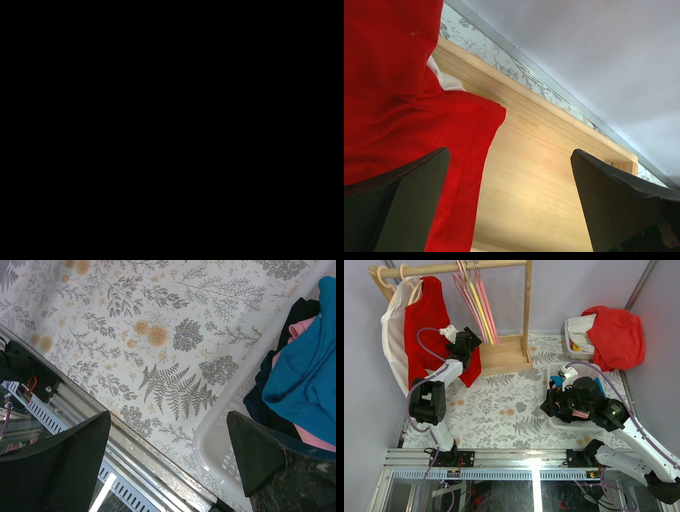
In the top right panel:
Q1. To center the gripper on the t-shirt at (396, 105), go left or right? Answer in a sentence.
A1. To line up with the t-shirt at (396, 105), the gripper must shift left.

Q2. How far ahead, along the approach direction, is the t-shirt at (396, 105) from the gripper fingers? Use inches. Answer in a sentence.
A2. The forward offset of the t-shirt at (396, 105) from the gripper's fingertips along the approach axis is 3.3 in.

